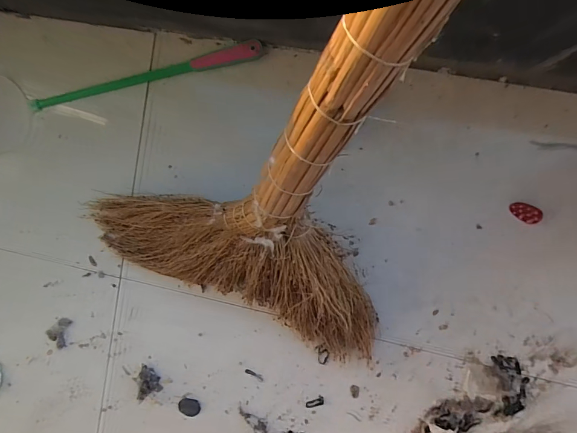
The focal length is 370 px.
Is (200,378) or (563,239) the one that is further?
(200,378)

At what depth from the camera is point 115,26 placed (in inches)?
19.71

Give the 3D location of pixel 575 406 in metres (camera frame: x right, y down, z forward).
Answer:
(0.375, 0.249, 0.505)

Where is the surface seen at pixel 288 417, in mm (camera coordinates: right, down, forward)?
(-1, 295, 540)

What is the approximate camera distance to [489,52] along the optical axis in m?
0.41

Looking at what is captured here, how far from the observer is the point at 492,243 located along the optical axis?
49.8cm

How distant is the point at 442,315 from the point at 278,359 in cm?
23.5

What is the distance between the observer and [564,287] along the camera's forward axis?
0.49 metres

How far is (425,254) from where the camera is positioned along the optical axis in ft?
1.66

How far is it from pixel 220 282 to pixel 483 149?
377 millimetres

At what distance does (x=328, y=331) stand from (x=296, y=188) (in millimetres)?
271

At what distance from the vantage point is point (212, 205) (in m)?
0.38

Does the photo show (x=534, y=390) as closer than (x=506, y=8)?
No

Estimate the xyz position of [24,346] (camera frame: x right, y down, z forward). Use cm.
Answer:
(-42.2, 20.7, 56.3)

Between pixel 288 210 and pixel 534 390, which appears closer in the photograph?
pixel 288 210

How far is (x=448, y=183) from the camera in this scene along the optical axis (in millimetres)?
496

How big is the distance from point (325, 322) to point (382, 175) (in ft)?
0.68

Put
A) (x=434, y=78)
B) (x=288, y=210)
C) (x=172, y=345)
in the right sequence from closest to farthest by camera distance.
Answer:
(x=288, y=210) < (x=434, y=78) < (x=172, y=345)

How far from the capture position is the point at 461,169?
0.49 metres

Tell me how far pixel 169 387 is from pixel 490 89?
1.994ft

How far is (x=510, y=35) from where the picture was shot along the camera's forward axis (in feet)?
1.20

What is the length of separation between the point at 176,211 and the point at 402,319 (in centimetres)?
33.4

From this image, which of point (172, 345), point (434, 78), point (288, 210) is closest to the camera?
point (288, 210)
